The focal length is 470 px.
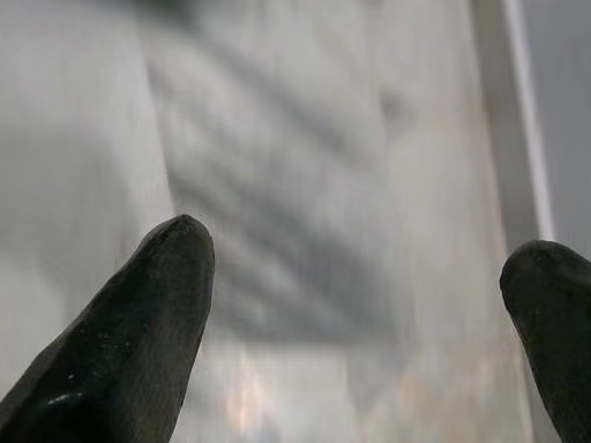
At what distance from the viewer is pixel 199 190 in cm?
64.4

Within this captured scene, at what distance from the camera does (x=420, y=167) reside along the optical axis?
73.3 centimetres

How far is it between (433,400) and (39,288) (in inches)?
22.61

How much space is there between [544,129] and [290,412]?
0.54m

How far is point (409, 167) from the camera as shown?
2.390 ft

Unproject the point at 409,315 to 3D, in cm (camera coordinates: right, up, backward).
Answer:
(17.2, -14.3, -69.9)

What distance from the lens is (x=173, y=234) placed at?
88mm

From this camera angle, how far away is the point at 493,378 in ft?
2.37

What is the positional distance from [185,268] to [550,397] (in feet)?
0.23

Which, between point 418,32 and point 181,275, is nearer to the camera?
point 181,275

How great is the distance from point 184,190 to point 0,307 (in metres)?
0.27

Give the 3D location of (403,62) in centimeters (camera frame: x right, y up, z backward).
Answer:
(17.1, 25.1, -74.2)

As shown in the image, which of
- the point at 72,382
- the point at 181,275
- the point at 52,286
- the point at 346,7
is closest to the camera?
the point at 72,382

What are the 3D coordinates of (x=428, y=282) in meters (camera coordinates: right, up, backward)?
(0.206, -0.094, -0.712)

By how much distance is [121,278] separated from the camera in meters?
0.07

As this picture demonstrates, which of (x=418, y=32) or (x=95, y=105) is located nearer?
(x=95, y=105)

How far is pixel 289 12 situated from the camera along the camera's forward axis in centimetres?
69.8

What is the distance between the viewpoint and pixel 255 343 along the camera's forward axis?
2.120 ft

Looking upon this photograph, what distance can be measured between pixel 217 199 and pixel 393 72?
34.2 centimetres

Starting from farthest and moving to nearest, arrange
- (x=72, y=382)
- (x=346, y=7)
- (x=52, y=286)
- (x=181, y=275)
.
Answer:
(x=346, y=7), (x=52, y=286), (x=181, y=275), (x=72, y=382)

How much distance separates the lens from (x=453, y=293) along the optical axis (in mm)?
719

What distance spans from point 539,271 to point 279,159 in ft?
1.95

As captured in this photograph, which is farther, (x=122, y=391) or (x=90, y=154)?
(x=90, y=154)
